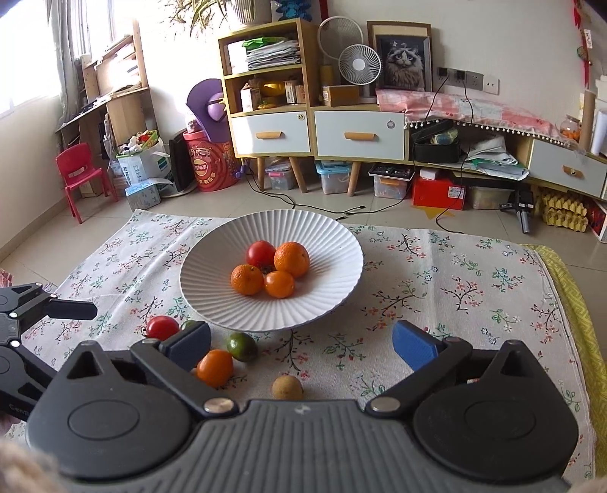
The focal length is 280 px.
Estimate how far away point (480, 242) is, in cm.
34.7
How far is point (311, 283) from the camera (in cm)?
31.7
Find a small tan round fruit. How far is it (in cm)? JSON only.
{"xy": [285, 387], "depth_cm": 20.8}
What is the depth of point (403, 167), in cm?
108.6
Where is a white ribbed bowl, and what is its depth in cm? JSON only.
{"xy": [336, 254], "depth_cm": 33.2}
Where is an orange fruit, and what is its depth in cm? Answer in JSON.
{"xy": [291, 259], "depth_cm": 31.4}
